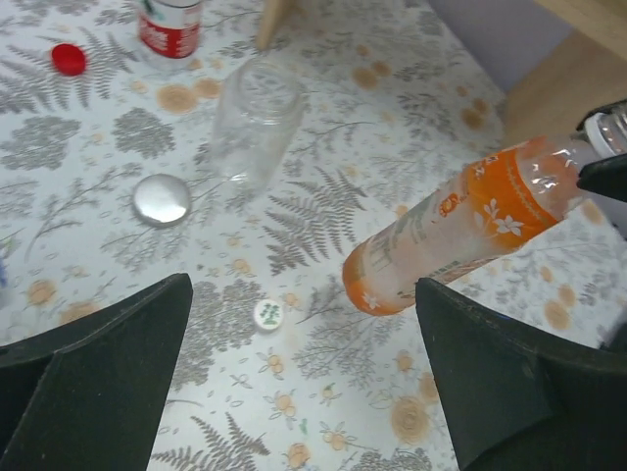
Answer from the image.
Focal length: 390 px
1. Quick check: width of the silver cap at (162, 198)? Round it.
Somewhere near 0.05 meters.
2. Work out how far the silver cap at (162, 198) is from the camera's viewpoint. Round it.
0.36 meters, roughly.
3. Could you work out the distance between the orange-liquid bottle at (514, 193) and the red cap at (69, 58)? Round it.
About 0.43 meters, straight-line.
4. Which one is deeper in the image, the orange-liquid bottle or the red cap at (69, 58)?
That would be the red cap.
